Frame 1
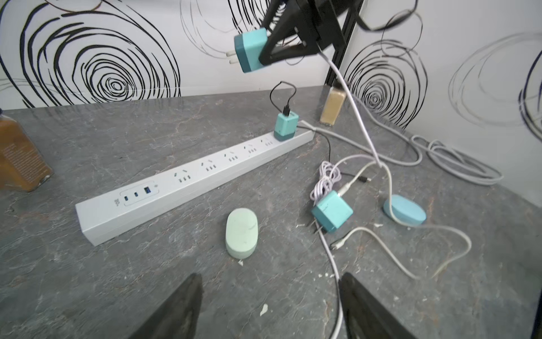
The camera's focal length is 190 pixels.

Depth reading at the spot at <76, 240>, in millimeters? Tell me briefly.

223 millimeters, roughly.

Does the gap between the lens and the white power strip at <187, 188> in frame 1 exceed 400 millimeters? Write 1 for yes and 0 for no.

0

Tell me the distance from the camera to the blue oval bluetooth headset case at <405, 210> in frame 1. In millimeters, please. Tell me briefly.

It's about 311 millimeters away.

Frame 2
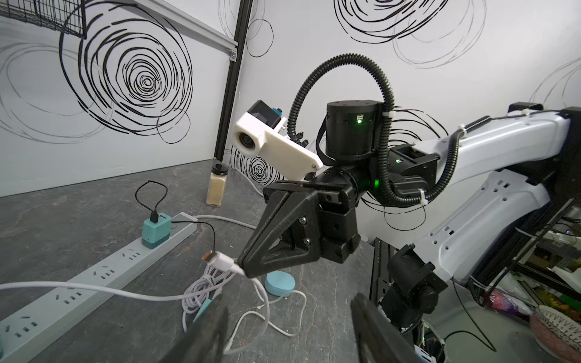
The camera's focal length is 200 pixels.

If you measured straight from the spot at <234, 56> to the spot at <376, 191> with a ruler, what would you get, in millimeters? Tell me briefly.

approx 773 millimeters

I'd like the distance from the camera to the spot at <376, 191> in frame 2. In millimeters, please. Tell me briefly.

It's 233 millimeters away.

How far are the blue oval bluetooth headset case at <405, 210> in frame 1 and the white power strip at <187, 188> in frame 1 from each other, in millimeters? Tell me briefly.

Estimated: 344 millimeters.

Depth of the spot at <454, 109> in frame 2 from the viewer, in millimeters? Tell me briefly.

547 millimeters or so.

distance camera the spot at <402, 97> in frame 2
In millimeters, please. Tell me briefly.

Maybe 593 millimeters.

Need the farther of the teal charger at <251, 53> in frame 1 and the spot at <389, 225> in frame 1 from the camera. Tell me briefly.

Looks like the spot at <389, 225> in frame 1.

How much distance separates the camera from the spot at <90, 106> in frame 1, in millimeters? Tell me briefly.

Roughly 416 millimeters from the viewpoint.

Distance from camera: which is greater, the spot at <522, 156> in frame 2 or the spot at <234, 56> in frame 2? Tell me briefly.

The spot at <234, 56> in frame 2, by depth.

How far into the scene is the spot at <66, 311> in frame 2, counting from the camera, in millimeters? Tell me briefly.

Approximately 249 millimeters.

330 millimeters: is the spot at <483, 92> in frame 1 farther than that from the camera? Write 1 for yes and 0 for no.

1

